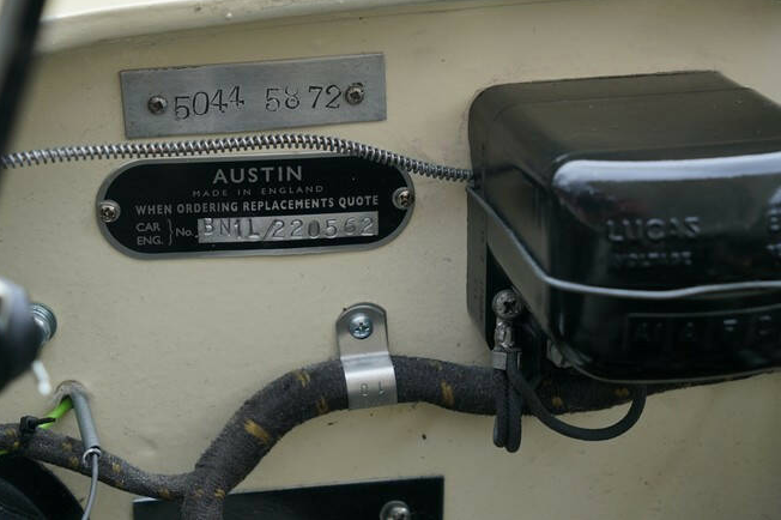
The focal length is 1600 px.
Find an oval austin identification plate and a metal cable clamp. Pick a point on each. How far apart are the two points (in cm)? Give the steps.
Oval austin identification plate: pixel (252, 205), depth ≈ 51.0 cm
Metal cable clamp: pixel (365, 356), depth ≈ 52.4 cm
Offset across the image ≈ 6.2 cm
Depth offset = 52.4 - 51.0 = 1.4 cm
Total distance = √(offset across the image² + depth offset²) = √(6.2² + 1.4²) = 6.4 cm
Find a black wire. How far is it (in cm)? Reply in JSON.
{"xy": [571, 428], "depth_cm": 49.9}
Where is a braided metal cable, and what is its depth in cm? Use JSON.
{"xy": [211, 149], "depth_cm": 49.2}
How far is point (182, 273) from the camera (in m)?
0.515
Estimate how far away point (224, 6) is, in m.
0.473
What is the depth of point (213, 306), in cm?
51.9
